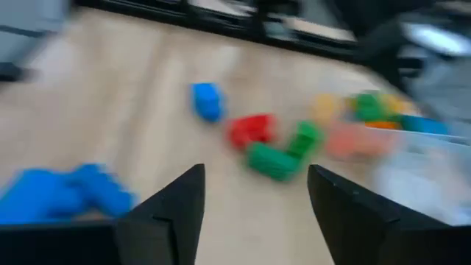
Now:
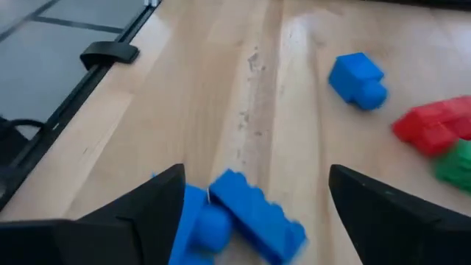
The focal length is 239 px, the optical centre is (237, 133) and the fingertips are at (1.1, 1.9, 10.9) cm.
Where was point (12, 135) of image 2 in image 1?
out of view
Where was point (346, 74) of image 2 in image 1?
[197, 97]
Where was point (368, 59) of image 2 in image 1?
[211, 87]
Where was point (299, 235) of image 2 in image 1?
[129, 200]
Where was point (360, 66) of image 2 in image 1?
[205, 92]
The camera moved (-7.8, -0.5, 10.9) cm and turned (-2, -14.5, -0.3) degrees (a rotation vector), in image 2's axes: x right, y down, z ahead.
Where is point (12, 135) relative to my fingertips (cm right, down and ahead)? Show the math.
Same point in image 1: out of view, so can't triangulate
Estimated depth ≈ 19.2 cm
Right of the camera = (x - centre x) · depth / focal length = (12 - 237) · 19.2 / 239 = -18.1 cm
Down from the camera = (y - centre y) · depth / focal length = (135 - 133) · 19.2 / 239 = 0.2 cm
Offset = (right, down, depth) - fingertips = (-18.1, 0.2, 19.2) - (1.1, 1.9, 10.9) = (-19.2, -1.7, 8.3) cm
Between the fingers? no
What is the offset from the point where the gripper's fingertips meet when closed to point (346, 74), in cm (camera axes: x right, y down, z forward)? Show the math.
Same point in image 1: (197, 97)
Lens distortion: small
Without the rotation = (197, 97) rotated by (2, 14.5, 0.3) degrees = (258, 89)
Disparity in x = 258 - 346 = -88 px
Pixels from centre = 258 - 237 = 21 px
Depth = (focal length · move right - pixels from centre · move ahead) / disparity = (239 · (-7.8) - 21 · 10.9) / (-88) = (-1864.2 - 228.9) / (-88) = -2093.1 / (-88) = 23.8 cm
Right of the camera = (x - centre x) · depth / focal length = (346 - 237) · 23.8 / 239 = 10.9 cm
Down from the camera = (y - centre y) · depth / focal length = (74 - 133) · 23.8 / 239 = -5.9 cm
Offset = (right, down, depth) - fingertips = (10.9, -5.9, 23.8) - (1.1, 1.9, 10.9) = (9.8, -7.8, 12.9) cm
Between the fingers? no
